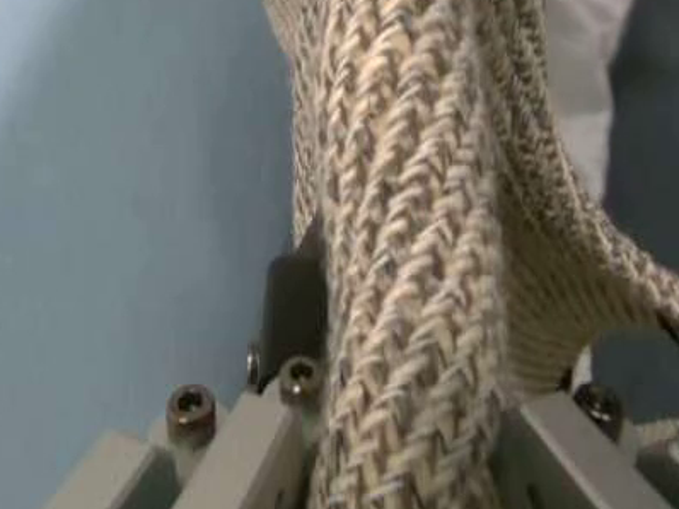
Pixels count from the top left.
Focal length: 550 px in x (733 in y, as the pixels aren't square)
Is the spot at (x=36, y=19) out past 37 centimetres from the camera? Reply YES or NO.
YES.
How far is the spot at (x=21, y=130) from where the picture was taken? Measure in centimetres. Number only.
49
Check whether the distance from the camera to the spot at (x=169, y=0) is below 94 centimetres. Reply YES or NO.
YES.
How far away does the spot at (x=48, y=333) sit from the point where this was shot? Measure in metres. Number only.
0.51
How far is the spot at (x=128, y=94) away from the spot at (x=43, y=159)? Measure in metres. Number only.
0.11
